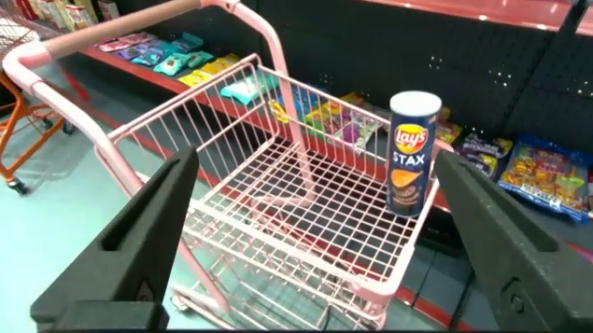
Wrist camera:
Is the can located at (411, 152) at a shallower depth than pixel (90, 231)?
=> yep
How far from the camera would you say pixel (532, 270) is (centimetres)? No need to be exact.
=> 7cm
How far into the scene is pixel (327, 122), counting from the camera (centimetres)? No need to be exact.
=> 87cm
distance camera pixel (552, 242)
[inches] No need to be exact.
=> 3in
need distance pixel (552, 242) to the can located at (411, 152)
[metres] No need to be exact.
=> 0.38m
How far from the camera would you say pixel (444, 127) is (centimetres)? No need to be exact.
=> 86cm
